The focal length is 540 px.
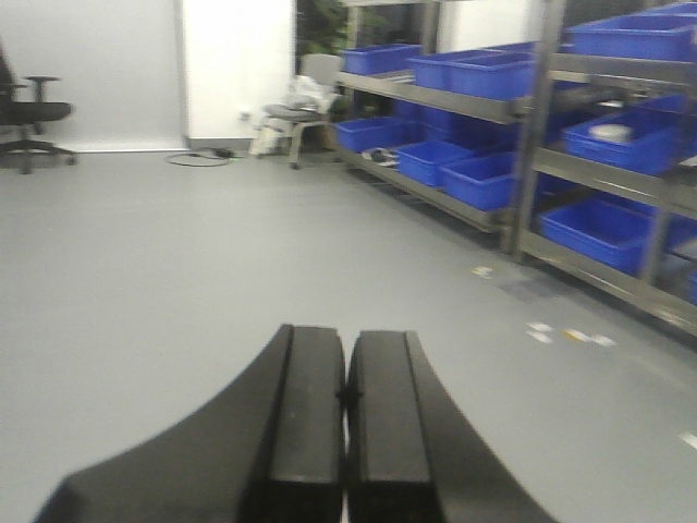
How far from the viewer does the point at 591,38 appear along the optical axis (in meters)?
1.990

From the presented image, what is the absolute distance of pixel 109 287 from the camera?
2.131m

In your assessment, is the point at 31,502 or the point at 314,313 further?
the point at 314,313

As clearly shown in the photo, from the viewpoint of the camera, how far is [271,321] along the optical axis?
1953mm

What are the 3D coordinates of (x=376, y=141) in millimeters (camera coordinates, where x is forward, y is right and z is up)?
(3470, 263, 625)

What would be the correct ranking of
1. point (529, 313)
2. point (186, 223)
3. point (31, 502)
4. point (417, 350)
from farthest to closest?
point (186, 223)
point (529, 313)
point (31, 502)
point (417, 350)

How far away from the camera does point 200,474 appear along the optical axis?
6.8 centimetres

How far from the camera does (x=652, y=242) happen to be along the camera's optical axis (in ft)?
6.224

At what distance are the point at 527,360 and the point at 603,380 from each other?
229mm

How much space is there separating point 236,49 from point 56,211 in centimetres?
174.5

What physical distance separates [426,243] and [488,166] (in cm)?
53.7

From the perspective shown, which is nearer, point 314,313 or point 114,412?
point 114,412

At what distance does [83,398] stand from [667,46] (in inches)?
82.85

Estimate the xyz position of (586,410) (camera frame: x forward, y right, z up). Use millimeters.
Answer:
(1586, 733, -503)

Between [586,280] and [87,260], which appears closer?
[586,280]

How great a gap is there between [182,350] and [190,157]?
231.9 cm

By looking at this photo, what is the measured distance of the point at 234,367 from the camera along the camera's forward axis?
169.6cm

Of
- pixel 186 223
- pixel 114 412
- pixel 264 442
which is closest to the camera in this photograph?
pixel 264 442

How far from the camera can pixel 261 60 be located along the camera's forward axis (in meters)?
3.936

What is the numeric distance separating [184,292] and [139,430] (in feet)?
2.396

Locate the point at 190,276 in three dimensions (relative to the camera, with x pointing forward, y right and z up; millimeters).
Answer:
(2239, -603, -158)

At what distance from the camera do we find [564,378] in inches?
67.38

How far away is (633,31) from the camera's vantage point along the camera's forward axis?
1.823 m
